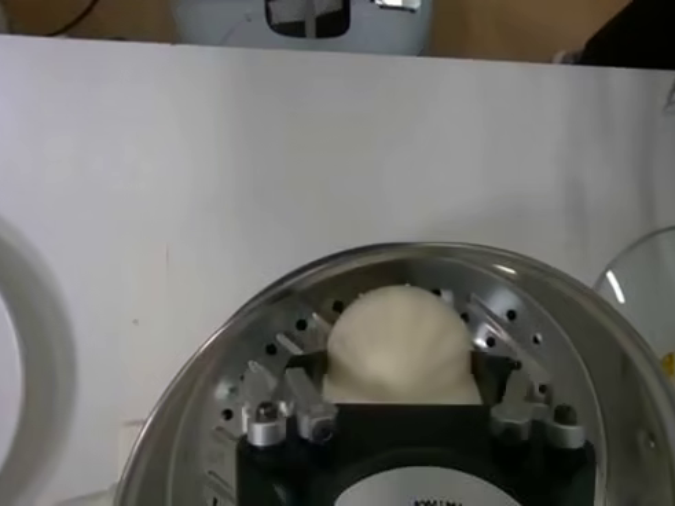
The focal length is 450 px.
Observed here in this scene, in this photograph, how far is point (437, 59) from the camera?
1.445 ft

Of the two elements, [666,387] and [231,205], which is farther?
[231,205]

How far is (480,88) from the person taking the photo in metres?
0.45

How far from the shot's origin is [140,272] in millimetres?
409

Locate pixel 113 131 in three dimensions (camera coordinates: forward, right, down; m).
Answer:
(0.406, -0.192, -0.105)

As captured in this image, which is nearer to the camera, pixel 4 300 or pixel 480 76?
pixel 4 300

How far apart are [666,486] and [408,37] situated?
0.94 m

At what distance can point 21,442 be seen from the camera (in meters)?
0.40

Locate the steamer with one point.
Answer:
(594, 330)

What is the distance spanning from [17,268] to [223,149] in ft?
0.64

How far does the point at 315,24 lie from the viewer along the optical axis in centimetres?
91.2

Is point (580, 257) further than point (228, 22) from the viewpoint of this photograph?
No

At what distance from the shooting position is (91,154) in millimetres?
404

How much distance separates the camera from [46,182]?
40.0 centimetres

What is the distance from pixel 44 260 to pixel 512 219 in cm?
42.9

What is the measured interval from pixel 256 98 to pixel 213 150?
0.203ft

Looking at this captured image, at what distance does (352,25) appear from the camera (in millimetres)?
935

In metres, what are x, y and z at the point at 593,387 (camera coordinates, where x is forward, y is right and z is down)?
(0.288, 0.173, 0.091)
